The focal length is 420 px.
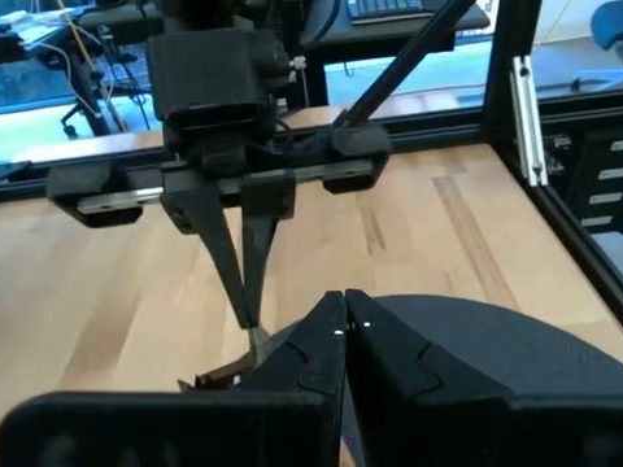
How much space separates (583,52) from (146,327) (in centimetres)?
286.8

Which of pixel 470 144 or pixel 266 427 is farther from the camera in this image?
pixel 470 144

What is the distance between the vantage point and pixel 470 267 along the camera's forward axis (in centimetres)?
40.3

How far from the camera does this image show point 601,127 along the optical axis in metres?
0.549

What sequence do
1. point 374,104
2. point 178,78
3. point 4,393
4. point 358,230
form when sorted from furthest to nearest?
1. point 374,104
2. point 358,230
3. point 4,393
4. point 178,78

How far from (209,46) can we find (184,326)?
277 millimetres

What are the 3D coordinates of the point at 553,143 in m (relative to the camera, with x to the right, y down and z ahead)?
(0.321, -0.120, 0.559)

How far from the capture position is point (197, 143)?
0.731 feet

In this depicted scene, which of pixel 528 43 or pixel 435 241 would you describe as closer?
pixel 435 241

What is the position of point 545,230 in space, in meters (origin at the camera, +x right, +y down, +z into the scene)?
(0.240, -0.003, 0.431)

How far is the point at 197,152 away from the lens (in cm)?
22.3

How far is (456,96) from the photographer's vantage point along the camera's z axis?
25.20 inches

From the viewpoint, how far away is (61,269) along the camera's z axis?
47.3 centimetres

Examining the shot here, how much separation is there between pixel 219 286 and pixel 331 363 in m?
0.373

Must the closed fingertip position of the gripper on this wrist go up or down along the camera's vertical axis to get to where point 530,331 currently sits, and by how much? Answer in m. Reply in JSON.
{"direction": "down", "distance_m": 0.059}

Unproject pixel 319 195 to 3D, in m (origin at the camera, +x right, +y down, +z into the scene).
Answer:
(0.010, -0.047, 0.523)

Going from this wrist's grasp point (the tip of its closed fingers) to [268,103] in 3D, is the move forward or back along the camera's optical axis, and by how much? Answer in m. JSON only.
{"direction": "forward", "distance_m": 0.093}

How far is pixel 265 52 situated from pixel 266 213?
82 mm

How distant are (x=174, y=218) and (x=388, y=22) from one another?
73.1cm

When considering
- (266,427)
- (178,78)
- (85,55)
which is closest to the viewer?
(266,427)

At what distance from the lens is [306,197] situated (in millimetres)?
521

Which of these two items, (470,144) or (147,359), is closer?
(147,359)

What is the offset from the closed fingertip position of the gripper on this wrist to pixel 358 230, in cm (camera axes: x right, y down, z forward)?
(4.3, -2.4, 35.5)

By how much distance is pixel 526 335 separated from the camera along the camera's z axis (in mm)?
337

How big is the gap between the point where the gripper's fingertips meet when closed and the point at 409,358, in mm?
41

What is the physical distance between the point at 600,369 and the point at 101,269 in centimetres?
47.9

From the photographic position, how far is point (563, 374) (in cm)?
31.0
